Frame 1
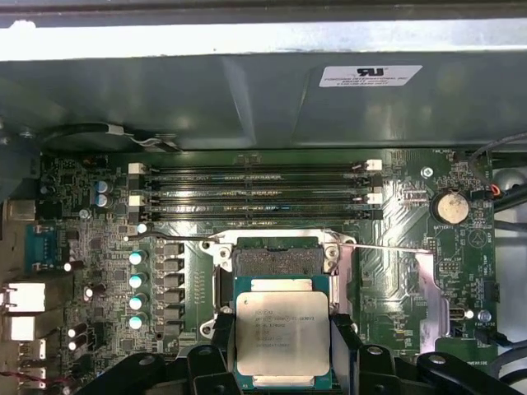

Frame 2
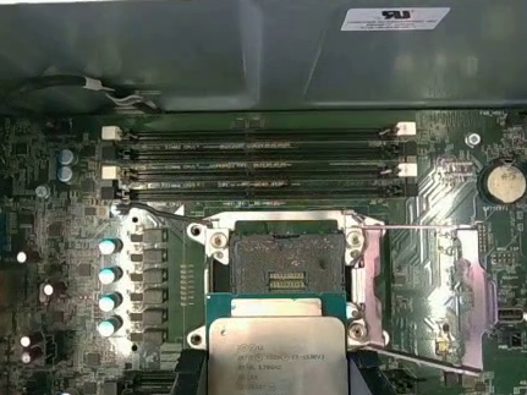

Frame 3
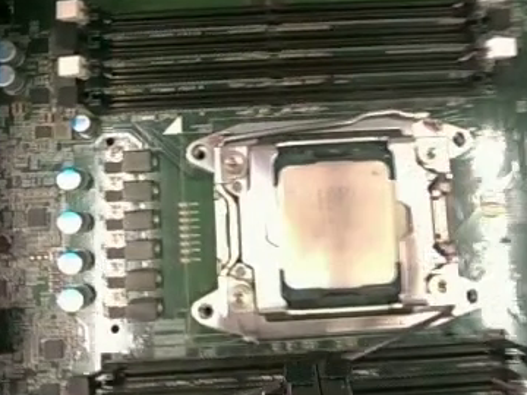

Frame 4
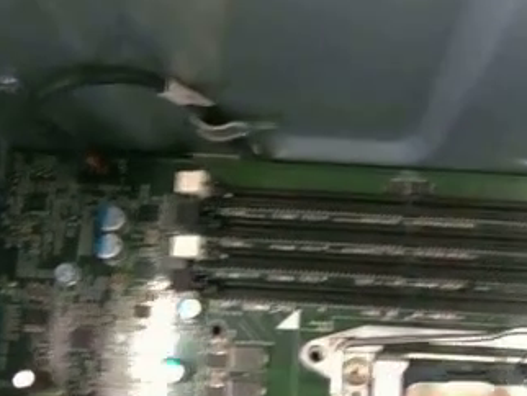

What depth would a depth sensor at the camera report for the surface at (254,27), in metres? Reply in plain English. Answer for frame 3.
Roughly 0.210 m.
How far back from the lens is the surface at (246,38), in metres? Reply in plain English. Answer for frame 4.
Maybe 0.153 m.
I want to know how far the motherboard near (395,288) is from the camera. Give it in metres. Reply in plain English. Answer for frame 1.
Somewhere near 0.213 m.
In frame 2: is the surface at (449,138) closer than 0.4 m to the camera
Yes
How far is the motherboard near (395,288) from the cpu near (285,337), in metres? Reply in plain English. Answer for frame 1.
That's roughly 0.099 m.
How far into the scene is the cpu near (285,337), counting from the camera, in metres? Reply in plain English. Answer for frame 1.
It's about 0.150 m away.
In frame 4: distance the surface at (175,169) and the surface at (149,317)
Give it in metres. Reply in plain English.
It comes to 0.050 m.
